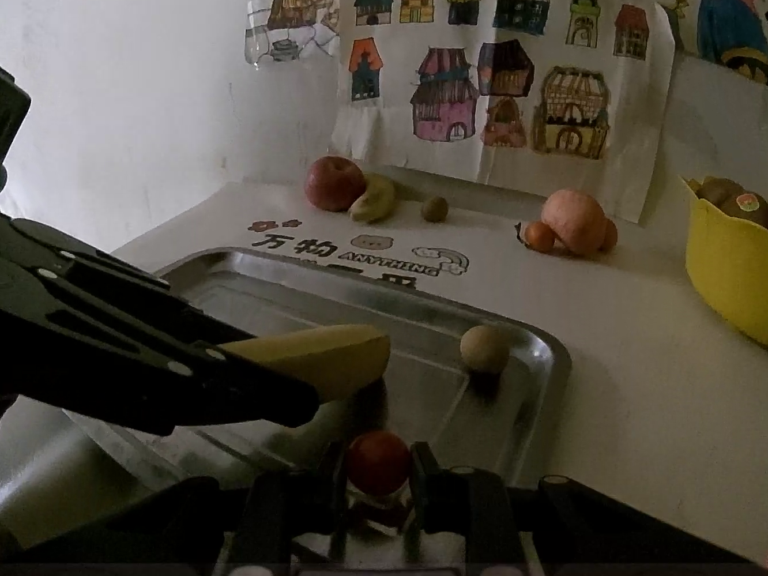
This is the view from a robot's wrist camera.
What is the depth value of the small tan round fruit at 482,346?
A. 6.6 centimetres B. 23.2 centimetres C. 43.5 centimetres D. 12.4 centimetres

B. 23.2 centimetres

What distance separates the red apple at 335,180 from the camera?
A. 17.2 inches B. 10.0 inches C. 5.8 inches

A. 17.2 inches

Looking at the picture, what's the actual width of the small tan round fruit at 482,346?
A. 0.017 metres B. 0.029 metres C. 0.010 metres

B. 0.029 metres

